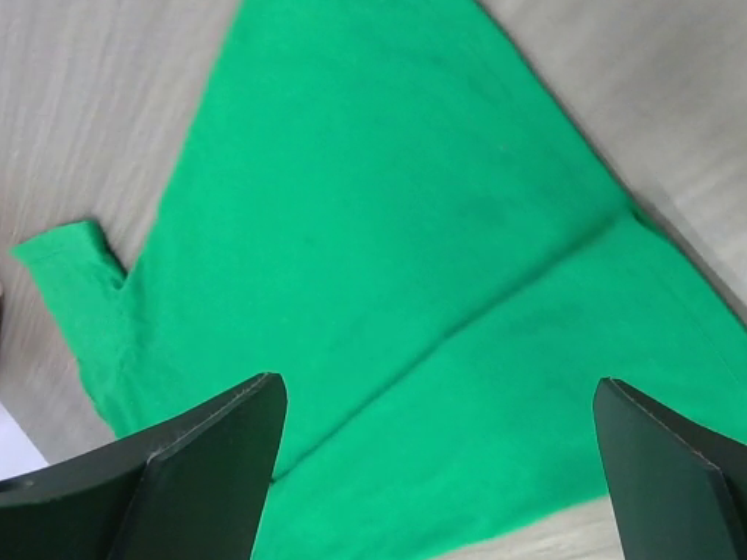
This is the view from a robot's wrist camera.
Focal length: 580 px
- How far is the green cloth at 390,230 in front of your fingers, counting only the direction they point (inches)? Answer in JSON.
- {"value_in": 5.9}
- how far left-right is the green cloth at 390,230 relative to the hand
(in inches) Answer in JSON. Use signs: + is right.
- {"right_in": -1.1}
